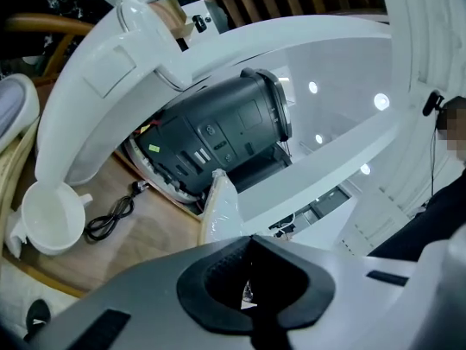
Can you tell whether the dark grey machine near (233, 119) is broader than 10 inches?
Yes
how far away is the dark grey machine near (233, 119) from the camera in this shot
28.5 inches
